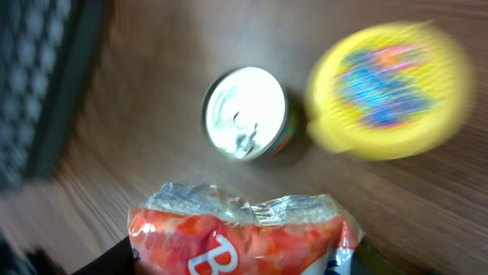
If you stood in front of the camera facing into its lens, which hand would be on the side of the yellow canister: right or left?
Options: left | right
left
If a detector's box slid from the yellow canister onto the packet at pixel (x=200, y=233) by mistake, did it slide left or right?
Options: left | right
left
